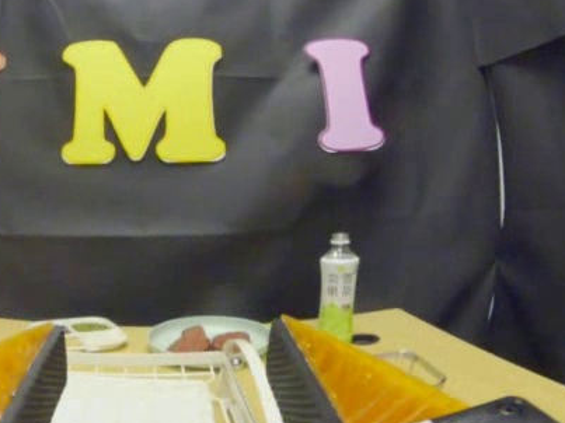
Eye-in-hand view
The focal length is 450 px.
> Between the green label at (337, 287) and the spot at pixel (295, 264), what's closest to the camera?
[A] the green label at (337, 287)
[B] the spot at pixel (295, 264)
A
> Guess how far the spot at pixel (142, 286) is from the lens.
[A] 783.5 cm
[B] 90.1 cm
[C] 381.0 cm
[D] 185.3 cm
B
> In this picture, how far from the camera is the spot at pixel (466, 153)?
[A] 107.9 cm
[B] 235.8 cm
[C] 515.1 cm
A
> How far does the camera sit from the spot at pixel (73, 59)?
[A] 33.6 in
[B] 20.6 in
A
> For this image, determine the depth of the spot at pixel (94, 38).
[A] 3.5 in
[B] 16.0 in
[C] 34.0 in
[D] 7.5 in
C
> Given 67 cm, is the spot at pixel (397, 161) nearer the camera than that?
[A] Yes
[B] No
B
